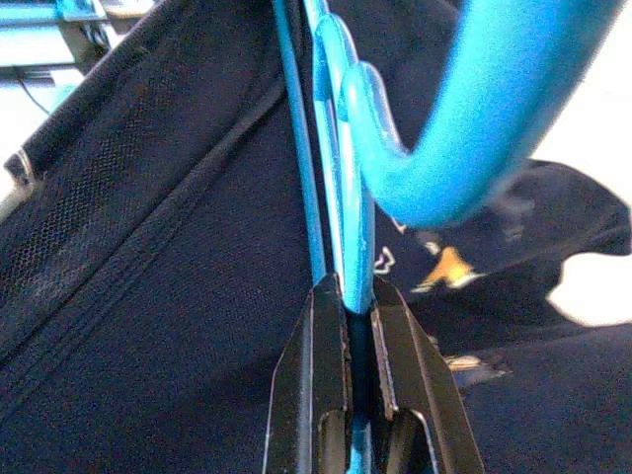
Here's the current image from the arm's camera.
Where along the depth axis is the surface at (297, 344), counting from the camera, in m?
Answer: ~0.076m
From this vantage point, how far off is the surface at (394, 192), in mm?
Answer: ~61mm
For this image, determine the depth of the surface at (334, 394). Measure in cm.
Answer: ~6.6cm
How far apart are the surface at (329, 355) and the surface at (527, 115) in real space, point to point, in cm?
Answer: ~5.4cm
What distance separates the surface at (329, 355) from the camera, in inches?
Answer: ~2.9in
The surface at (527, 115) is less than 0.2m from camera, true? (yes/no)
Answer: Yes
